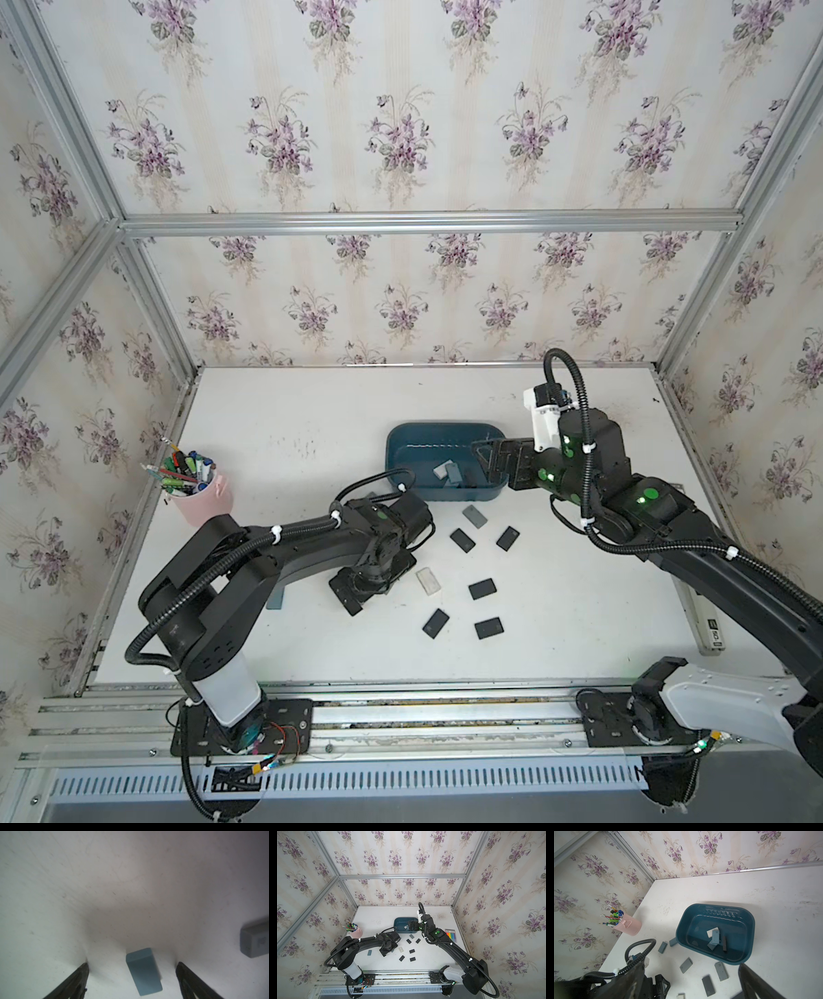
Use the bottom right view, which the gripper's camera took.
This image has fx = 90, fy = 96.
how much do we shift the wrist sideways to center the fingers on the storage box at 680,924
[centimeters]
Left 3.8 centimeters
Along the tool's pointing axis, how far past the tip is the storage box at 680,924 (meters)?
About 0.254 meters
